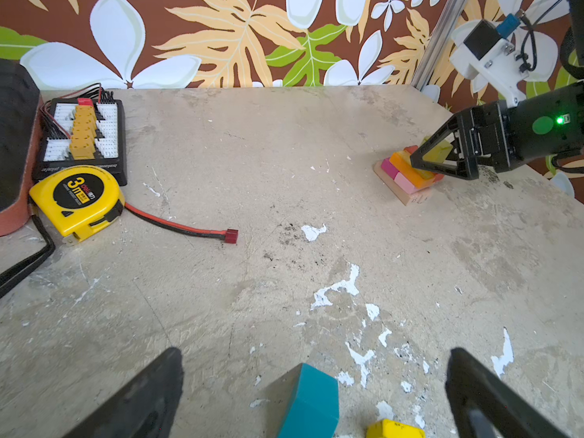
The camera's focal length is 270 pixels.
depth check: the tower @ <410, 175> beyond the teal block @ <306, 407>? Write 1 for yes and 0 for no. 1
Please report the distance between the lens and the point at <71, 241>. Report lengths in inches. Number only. 9.5
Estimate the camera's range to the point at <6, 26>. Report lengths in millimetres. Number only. 352
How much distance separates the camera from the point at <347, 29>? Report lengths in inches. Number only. 21.9
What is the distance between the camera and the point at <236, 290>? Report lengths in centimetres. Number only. 23.8
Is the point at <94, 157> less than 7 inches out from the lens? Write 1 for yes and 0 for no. 0
